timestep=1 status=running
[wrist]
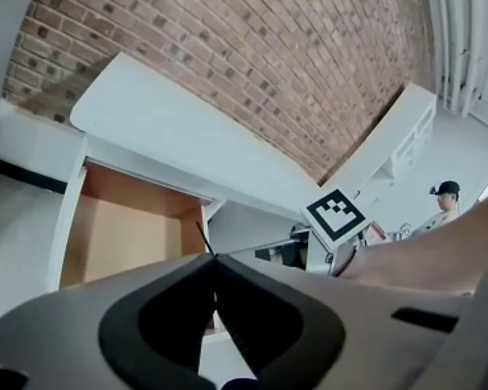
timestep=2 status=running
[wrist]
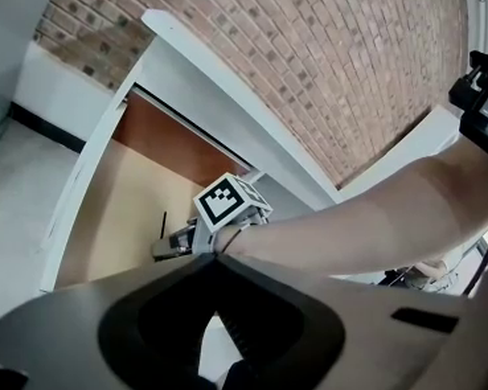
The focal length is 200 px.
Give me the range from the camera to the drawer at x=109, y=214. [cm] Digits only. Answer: 28.2
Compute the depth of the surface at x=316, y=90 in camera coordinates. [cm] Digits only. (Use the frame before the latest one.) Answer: 105.8
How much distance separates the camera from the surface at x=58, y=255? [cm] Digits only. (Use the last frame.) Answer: 14.2
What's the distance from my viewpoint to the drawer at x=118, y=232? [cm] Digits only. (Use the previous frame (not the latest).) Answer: 39.1
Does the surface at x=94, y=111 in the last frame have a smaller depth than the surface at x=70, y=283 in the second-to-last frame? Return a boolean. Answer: false
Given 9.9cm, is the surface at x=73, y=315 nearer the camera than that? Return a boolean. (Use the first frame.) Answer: true
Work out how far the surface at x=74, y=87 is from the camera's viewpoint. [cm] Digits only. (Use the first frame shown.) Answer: 51.9
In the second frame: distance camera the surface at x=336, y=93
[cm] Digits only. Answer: 99.3
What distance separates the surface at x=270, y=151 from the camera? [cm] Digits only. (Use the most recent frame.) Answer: 37.9
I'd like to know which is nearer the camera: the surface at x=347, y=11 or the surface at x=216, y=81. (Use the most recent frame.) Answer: surface at x=216, y=81
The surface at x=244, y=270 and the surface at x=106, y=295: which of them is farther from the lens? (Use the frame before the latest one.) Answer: surface at x=244, y=270
